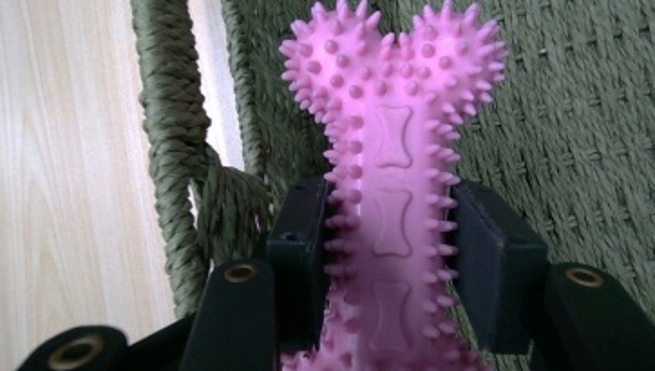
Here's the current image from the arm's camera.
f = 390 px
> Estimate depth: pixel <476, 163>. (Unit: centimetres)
17.6
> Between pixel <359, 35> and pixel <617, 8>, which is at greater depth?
pixel <617, 8>
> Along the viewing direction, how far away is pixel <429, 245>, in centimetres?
7.6
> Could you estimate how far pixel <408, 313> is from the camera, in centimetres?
7.4
